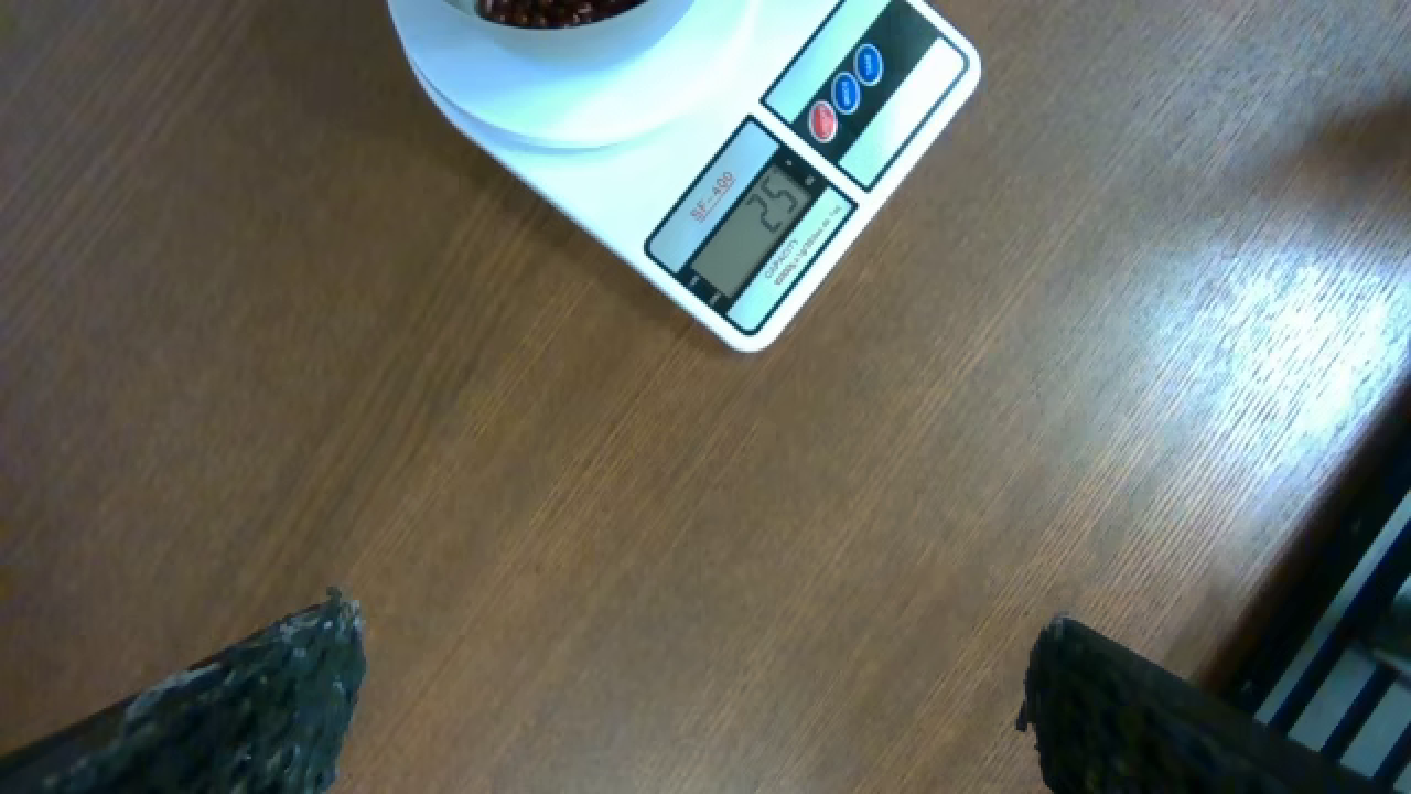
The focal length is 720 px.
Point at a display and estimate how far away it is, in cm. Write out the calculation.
Location: (766, 212)
Edge pixels: (710, 281), (792, 181)
Apparent size = sqrt((792 - 710)**2 + (281 - 181)**2) = 129 px
True size ~ 5.1 cm
Distance = focal length * true size / apparent size = 720 * 5.1 / 129 = 28.5 cm
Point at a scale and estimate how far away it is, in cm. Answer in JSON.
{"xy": [717, 129], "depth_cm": 27.7}
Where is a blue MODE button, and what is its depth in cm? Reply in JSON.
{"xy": [869, 67], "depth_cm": 28.0}
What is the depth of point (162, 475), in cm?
30.2
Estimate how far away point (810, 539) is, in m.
0.291
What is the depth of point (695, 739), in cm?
28.9
